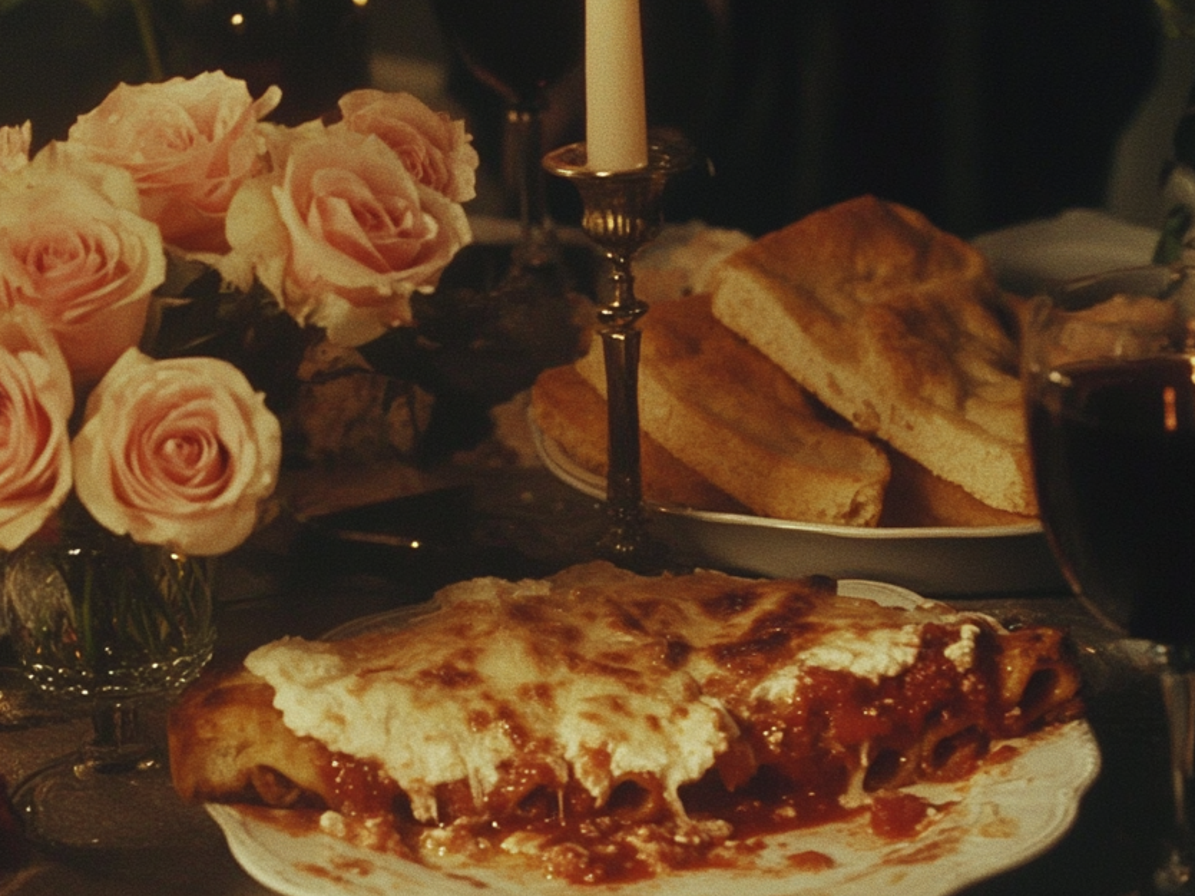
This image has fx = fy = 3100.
Q: Can you measure the spot at pixel column 39, row 826 to the lasagna slice at column 619, row 717 (cm)? Number only.
A: 19.4
Q: How far off is the spot at pixel column 674, row 700 from whoever took this picture (cm)? Number only.
A: 94.9
Q: How far away from the viewer does the spot at pixel column 740, row 723 sit (cm)? Number only.
A: 95.3
Q: What's the distance to the brass candlestick holder at column 622, row 311 from the camera position (cm)? Number only.
A: 108.1
Q: Distance from camera to the spot at pixel column 39, row 826: does it exceed 200 centimeters?
A: No
Q: What's the z-distance of the lasagna slice at column 619, row 717 from the camera (cm)? Number only.
A: 94.1
Q: How far apart, point to point, are the brass candlestick holder at column 622, row 311 and the spot at pixel column 674, row 700 (cm)? Number only.
A: 17.9
